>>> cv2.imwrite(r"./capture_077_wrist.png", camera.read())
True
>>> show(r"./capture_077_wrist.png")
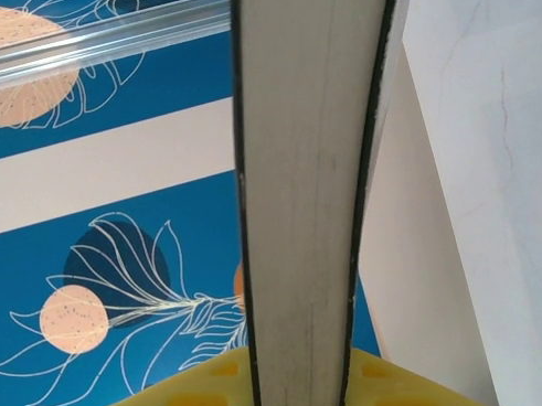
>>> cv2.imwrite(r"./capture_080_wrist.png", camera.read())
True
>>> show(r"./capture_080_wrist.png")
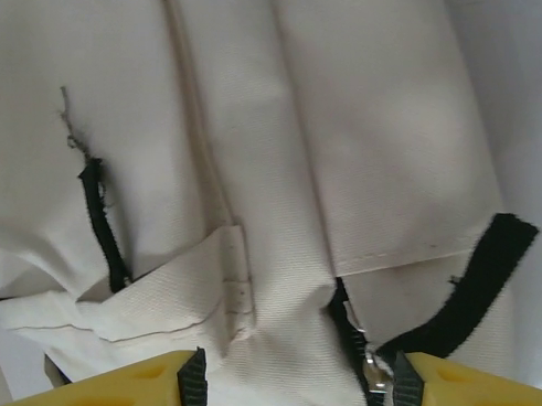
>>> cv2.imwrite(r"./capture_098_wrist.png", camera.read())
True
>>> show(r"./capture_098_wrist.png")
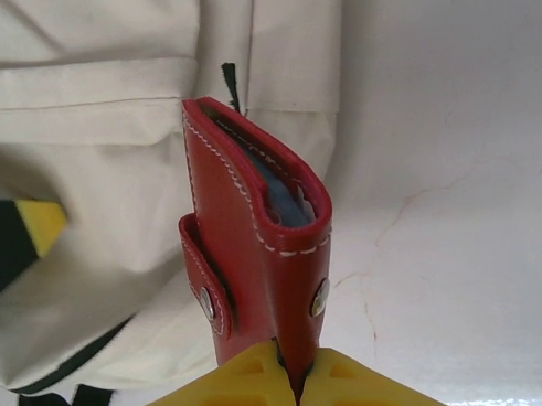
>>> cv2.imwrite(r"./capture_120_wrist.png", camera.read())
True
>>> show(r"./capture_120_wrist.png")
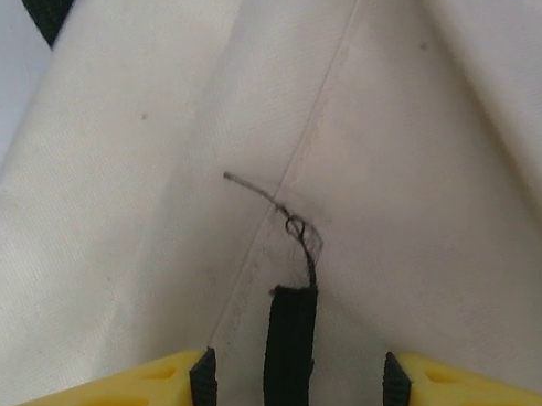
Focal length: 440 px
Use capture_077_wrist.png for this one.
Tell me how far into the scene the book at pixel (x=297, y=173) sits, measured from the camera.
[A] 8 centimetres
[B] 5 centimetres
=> B
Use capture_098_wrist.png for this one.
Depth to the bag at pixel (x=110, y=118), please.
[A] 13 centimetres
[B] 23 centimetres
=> B
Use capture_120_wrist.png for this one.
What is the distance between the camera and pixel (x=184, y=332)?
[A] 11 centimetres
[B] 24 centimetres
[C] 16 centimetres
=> A
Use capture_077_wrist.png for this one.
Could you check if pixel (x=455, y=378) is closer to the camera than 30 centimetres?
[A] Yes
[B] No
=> B
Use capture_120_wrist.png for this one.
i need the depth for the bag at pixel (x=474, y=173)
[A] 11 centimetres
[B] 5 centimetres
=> A
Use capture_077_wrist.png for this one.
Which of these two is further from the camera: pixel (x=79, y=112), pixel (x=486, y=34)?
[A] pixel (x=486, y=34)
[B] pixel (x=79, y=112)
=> B
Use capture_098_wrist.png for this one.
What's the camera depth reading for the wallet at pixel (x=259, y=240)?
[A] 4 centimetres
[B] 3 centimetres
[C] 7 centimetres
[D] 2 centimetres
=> C
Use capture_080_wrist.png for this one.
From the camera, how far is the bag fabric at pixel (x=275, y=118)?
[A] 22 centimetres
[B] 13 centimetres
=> B
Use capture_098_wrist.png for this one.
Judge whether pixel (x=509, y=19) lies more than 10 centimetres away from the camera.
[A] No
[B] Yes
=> B
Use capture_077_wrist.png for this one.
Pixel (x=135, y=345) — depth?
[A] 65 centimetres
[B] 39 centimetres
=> A
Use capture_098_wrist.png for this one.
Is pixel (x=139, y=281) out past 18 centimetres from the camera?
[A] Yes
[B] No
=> A
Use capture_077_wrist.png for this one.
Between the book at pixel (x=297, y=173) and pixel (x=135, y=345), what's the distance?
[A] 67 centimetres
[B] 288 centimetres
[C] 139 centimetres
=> A
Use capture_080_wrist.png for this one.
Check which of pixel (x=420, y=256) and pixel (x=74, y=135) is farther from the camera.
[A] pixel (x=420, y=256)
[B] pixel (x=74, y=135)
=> B
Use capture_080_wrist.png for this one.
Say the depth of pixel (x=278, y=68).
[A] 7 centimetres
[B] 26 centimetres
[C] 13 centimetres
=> C
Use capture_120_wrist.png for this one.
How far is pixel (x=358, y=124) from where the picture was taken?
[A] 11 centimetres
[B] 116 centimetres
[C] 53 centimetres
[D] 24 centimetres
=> A
